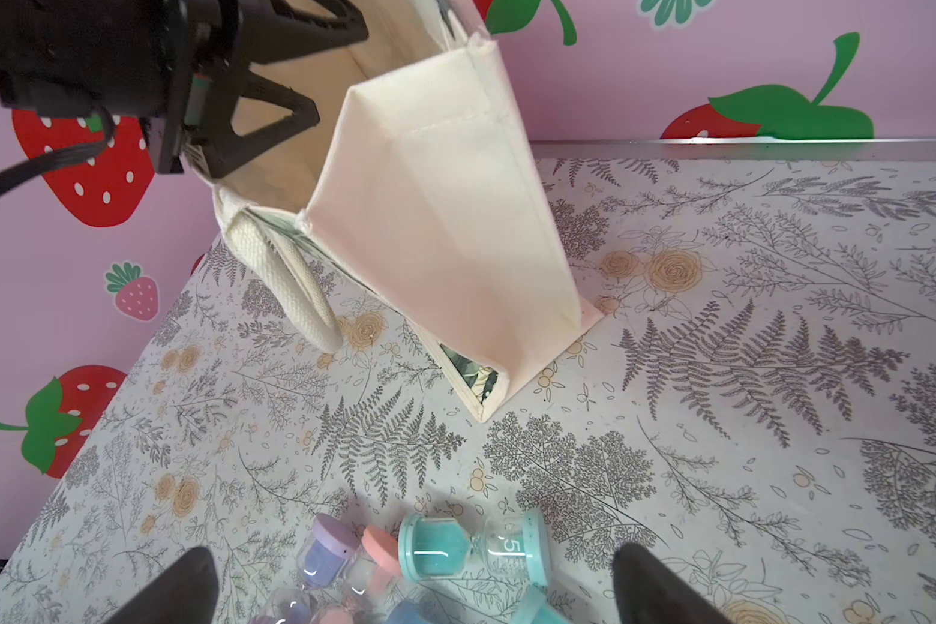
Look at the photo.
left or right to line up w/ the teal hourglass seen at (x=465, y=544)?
right

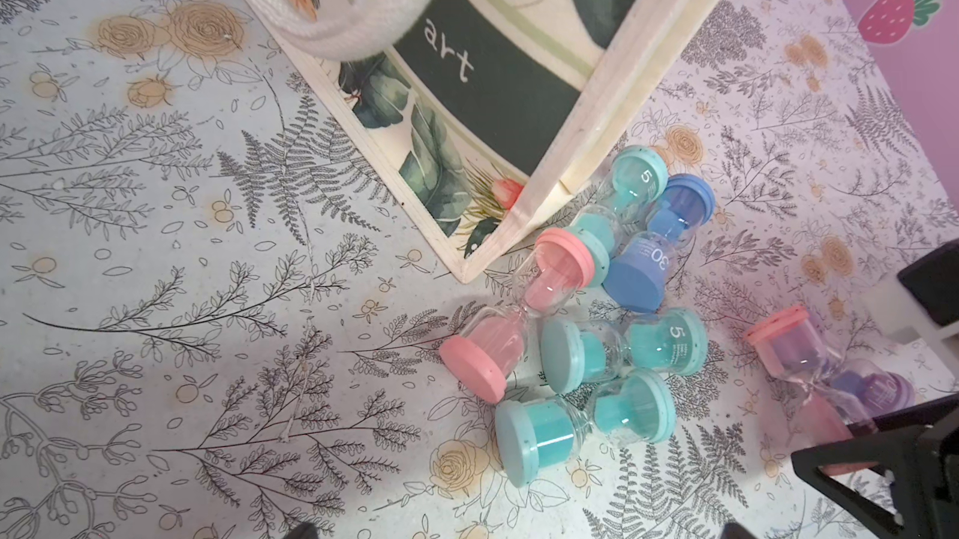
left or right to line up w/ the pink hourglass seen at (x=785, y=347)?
right

